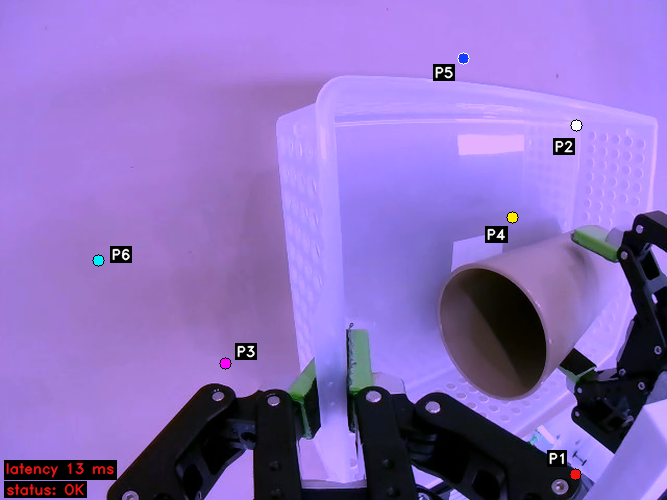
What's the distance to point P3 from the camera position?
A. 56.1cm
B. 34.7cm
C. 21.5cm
C.
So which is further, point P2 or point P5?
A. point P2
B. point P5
A.
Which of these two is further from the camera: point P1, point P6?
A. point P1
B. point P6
B.
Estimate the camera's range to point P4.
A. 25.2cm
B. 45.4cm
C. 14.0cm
A.
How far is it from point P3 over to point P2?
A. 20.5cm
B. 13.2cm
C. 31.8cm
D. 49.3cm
C.
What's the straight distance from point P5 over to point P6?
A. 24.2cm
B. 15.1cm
A.
